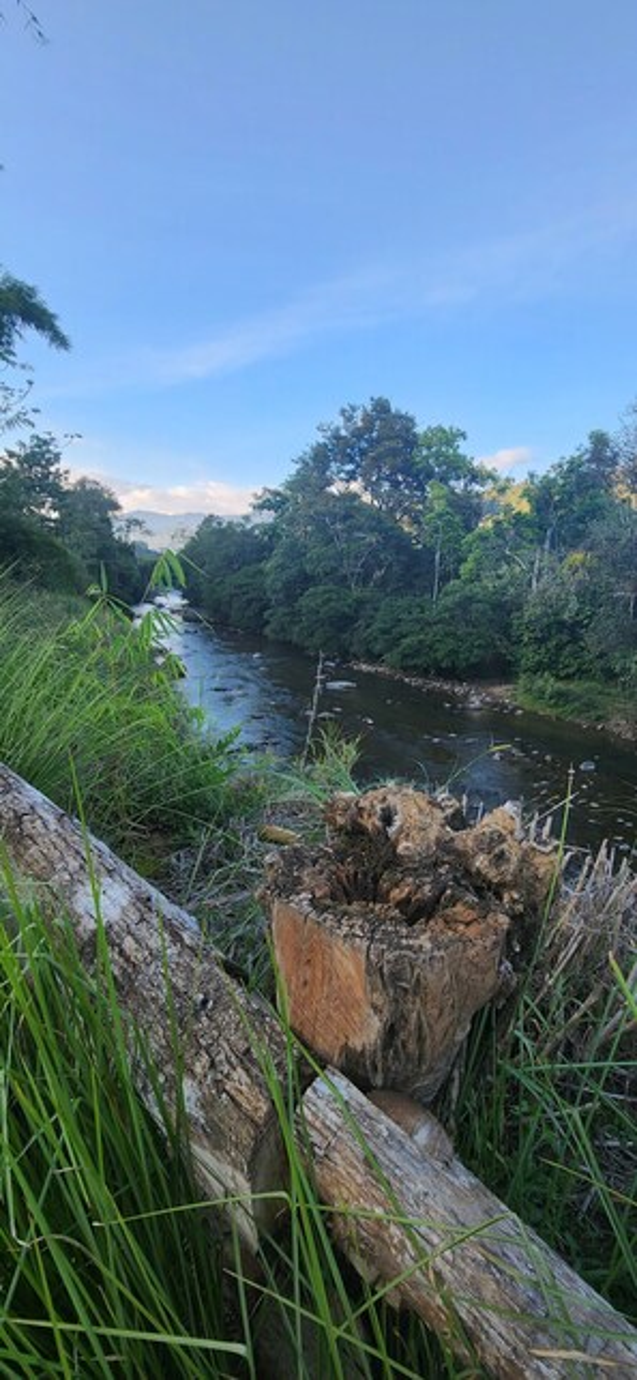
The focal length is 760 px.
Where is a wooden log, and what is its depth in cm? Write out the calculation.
Position in the image: (397, 932)
Edges: (344, 1072), (447, 810)
Apparent size = √((447 - 344)² + (1072 - 810)²) = 282 px
Actual size ≈ 38.0 cm
Distance = focal length × actual size / apparent size = 760 × 38.0 / 282 = 102.4 cm
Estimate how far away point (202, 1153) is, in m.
0.83
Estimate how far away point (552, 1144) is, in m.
1.10
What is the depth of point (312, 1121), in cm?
83.9
